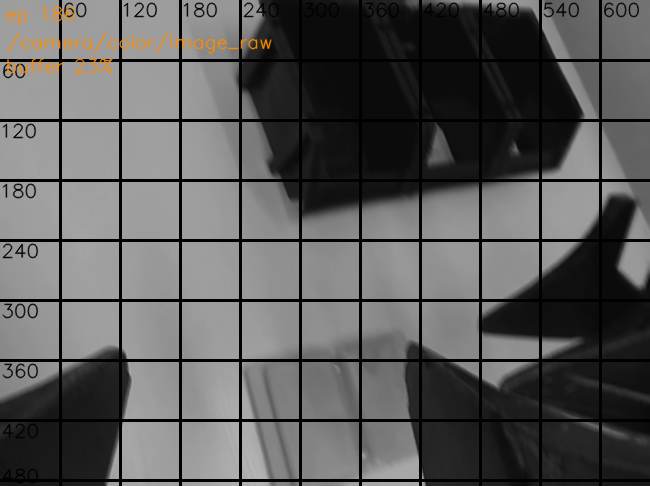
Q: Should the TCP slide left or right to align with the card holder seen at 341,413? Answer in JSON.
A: {"value": "right"}
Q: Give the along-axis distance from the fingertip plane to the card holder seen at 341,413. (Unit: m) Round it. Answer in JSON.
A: {"value_m": 0.10}
